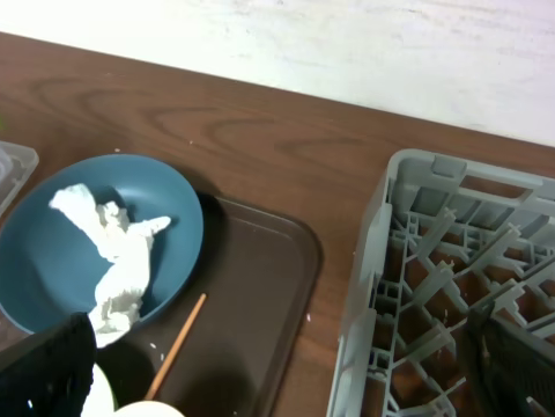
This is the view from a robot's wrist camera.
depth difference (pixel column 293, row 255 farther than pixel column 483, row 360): 31 cm.
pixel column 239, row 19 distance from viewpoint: 47 cm.
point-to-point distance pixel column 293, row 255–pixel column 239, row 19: 30 cm.
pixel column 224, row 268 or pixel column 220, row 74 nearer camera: Pixel column 224, row 268.
